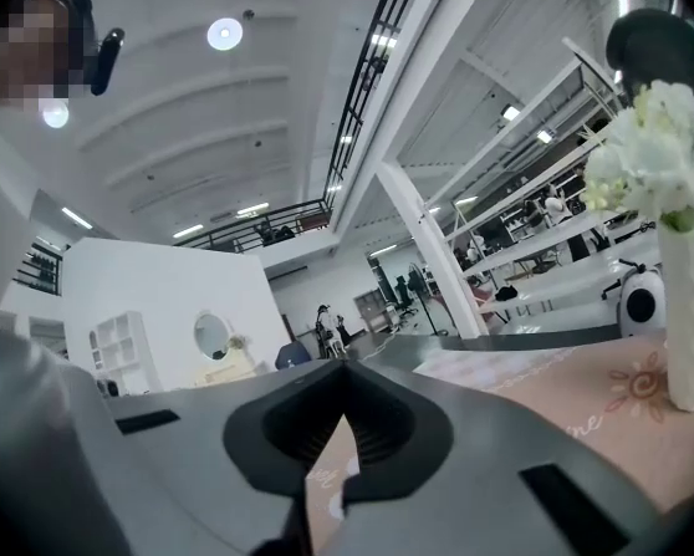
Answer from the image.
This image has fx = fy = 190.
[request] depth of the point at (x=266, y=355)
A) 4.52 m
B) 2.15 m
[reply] B)
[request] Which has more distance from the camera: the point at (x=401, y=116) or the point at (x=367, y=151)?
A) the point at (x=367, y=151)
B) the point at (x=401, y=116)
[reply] A)
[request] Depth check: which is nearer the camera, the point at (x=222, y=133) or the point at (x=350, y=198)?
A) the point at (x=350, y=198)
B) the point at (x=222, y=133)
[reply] A)
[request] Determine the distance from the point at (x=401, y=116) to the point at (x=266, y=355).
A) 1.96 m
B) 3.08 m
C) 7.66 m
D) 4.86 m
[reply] B)
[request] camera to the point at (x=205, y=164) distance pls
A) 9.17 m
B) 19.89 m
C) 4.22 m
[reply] C)
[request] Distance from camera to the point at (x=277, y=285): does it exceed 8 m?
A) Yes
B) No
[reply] B)
